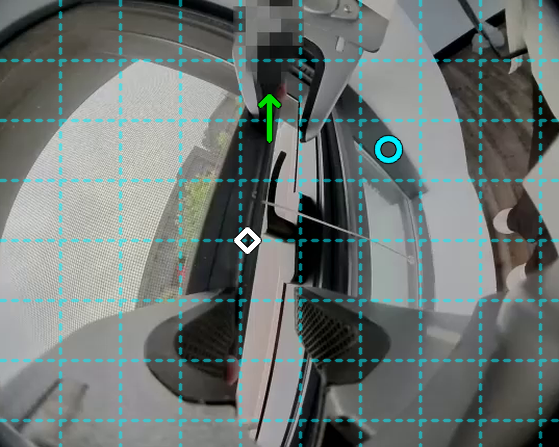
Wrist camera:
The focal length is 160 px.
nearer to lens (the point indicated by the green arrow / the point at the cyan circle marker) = point indicated by the green arrow
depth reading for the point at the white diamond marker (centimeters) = 9.0
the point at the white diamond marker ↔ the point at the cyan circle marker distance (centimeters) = 67.8
